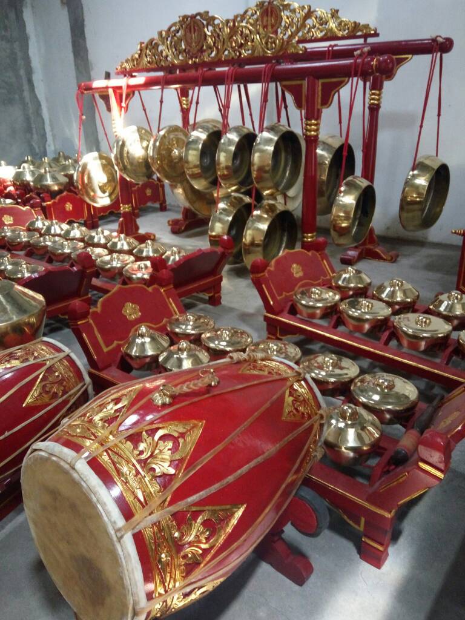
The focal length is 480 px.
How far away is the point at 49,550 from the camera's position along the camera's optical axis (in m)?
0.79

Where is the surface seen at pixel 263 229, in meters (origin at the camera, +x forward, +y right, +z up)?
(2.34, 0.15, 0.39)

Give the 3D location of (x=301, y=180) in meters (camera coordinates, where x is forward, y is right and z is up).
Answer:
(3.14, 0.45, 0.85)

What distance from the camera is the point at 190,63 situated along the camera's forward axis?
2561 millimetres

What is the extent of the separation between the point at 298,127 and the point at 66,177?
1.91m

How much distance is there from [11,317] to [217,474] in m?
0.82

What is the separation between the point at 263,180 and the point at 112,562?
1.87 meters

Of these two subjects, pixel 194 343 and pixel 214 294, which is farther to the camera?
pixel 214 294

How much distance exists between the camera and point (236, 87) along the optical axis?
13.0ft

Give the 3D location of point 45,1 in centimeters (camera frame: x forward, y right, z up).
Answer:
(524, -204, 337)

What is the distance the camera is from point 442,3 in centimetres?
291

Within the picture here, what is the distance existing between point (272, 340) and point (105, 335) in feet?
1.72

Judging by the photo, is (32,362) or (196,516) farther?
(32,362)

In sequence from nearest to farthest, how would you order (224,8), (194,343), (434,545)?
(434,545) < (194,343) < (224,8)

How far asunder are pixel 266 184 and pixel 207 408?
5.42 ft

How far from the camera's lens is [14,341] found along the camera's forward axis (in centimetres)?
131

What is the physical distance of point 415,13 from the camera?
3020mm

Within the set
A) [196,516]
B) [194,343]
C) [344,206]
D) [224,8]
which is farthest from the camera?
[224,8]

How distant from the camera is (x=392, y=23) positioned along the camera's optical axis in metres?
3.11

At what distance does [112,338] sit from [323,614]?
952 millimetres

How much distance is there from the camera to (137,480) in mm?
708

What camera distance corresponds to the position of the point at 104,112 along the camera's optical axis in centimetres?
518

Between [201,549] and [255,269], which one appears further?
[255,269]
